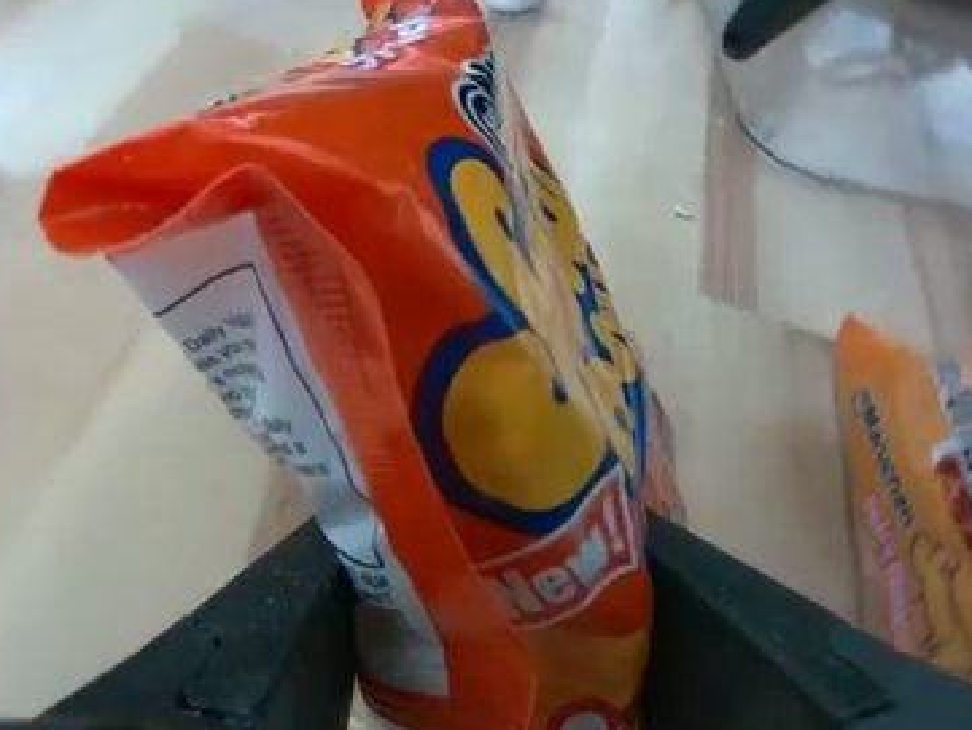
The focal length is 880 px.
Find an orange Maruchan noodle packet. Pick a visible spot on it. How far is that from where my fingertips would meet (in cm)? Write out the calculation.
Where the fingertips would meet: pixel (487, 542), depth ≈ 11.0 cm
Orange Maruchan noodle packet: pixel (335, 222), depth ≈ 6.6 cm
Ahead = object depth − fingertip depth = 6.6 − 11.0 = -4.4 cm
Right of the fingertips ≈ -1.5 cm
Down from the fingertips ≈ -3.2 cm
Straight-line distance = √(ahead² + right² + down²) = √((-4.4)² + (-1.5)² + (-3.2)²) = 5.6 cm
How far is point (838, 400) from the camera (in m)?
0.228
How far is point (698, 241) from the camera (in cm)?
26.7
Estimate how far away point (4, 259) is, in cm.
20.6
